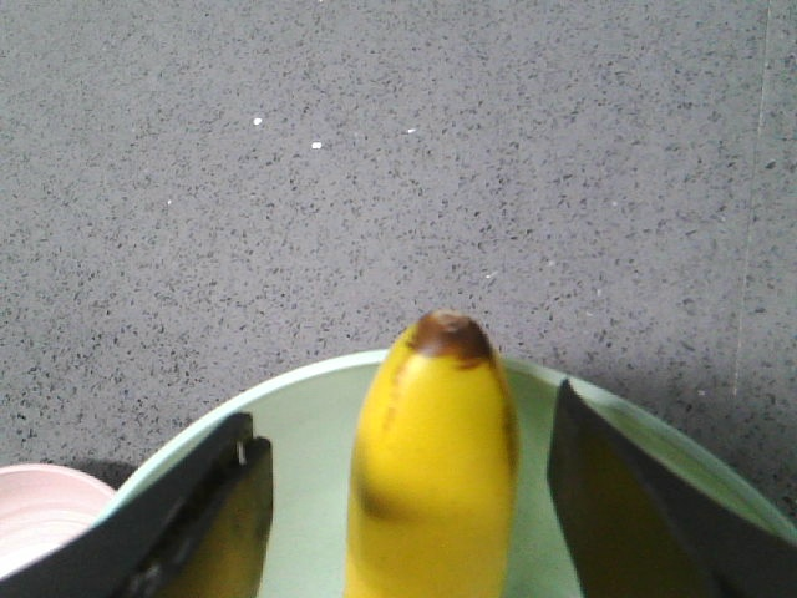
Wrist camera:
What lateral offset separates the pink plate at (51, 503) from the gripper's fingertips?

15.1 cm to the left

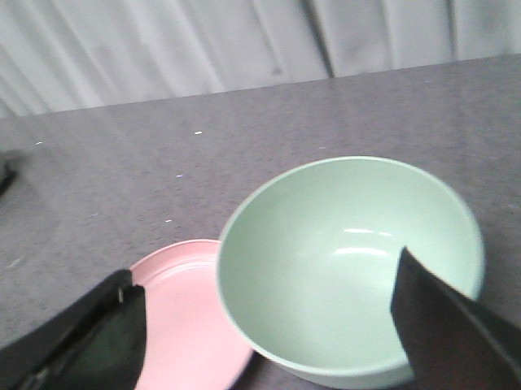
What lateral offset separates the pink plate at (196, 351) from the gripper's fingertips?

6.3 cm to the left

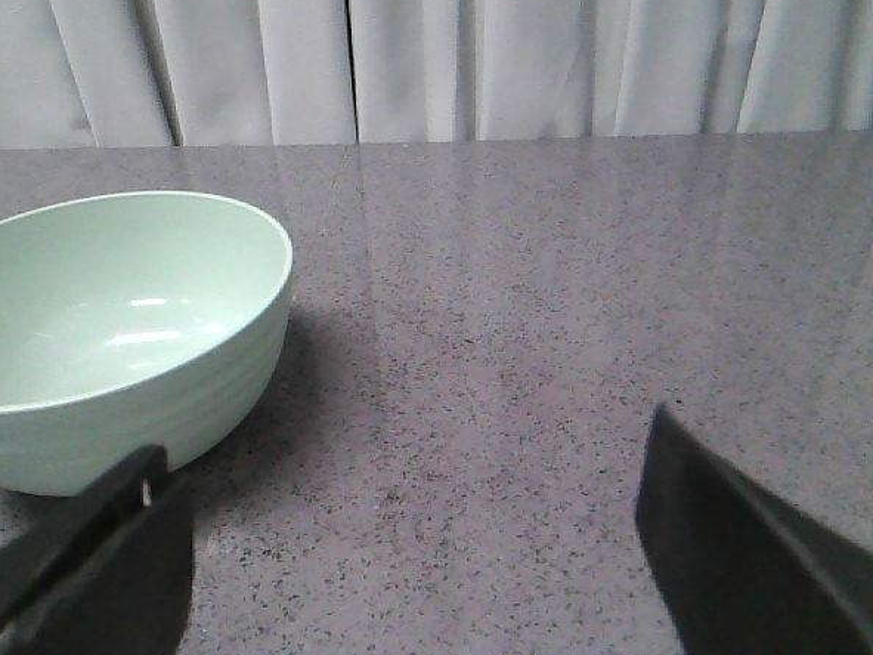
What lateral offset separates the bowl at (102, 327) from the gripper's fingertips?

18.4 cm to the left

